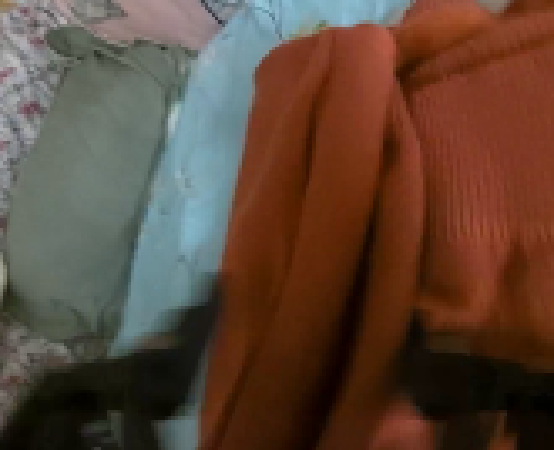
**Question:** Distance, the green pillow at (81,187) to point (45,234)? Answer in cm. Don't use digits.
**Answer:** twelve centimetres

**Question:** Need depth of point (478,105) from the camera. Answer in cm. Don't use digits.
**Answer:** nine centimetres

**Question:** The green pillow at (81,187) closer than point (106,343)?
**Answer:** yes

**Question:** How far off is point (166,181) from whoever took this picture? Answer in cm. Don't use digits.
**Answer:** fifty-one centimetres

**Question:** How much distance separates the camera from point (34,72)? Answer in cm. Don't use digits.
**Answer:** fifty centimetres

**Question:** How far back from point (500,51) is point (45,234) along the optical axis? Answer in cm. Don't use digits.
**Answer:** forty-two centimetres

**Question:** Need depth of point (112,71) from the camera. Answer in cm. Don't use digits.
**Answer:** fifty-two centimetres

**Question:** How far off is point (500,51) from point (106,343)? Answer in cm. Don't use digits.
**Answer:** seventy-four centimetres

